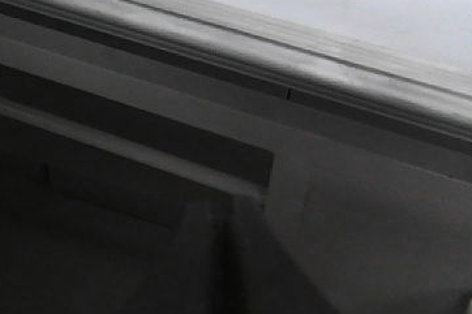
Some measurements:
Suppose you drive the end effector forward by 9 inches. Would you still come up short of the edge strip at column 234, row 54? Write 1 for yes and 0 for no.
0
